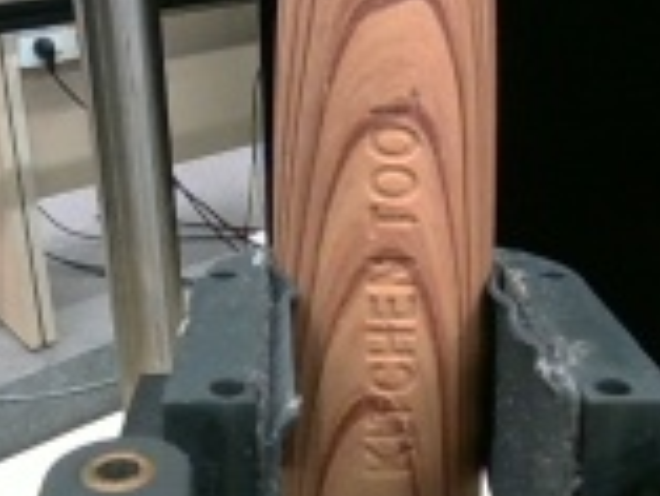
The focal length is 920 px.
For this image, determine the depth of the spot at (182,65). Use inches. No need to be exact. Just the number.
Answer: 79
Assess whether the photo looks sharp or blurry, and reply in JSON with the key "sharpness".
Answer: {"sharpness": "blurry"}
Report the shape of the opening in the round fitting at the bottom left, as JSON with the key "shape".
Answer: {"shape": "round"}
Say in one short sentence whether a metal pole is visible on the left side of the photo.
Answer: Yes, a metal pole stands on the left side.
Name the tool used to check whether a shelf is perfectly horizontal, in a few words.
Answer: A spirit level
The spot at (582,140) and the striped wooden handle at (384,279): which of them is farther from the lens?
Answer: spot at (582,140)
